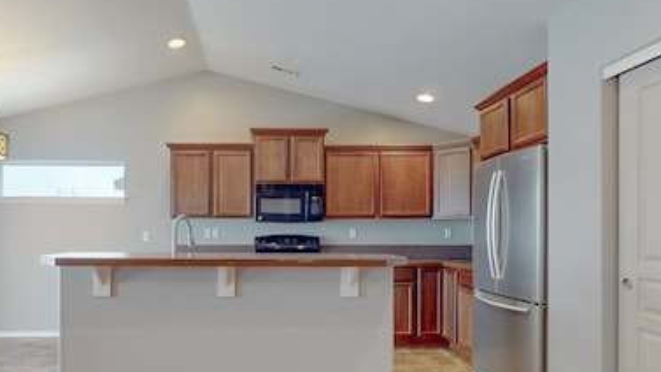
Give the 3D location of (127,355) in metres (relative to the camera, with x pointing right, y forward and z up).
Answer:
(-1.06, 2.33, -0.88)

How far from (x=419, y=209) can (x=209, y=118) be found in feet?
8.62

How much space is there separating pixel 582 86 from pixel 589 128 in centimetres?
25

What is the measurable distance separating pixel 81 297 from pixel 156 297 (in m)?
0.38

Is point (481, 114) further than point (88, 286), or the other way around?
point (481, 114)

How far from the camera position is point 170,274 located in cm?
241

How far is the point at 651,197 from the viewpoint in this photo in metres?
2.51

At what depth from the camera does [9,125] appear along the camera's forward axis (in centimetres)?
521

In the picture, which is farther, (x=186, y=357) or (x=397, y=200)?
(x=397, y=200)

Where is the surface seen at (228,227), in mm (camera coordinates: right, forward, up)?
(-1201, 5527, -488)

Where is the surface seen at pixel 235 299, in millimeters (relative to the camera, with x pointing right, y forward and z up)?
(-502, 2454, -595)

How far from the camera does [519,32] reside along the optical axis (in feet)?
11.4

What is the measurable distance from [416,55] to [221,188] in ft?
8.00

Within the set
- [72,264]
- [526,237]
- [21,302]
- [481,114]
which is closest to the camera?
[72,264]

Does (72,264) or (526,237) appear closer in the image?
(72,264)

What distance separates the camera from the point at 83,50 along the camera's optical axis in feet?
13.9

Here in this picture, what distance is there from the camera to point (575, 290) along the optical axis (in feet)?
9.36

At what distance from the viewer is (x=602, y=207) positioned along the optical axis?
2701 millimetres

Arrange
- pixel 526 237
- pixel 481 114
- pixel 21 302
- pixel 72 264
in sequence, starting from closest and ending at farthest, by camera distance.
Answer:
pixel 72 264, pixel 526 237, pixel 481 114, pixel 21 302

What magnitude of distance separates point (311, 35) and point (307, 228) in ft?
7.56

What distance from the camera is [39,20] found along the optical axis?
3.51 metres

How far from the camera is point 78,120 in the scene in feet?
17.6

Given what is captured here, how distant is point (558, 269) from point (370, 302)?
1.21 m
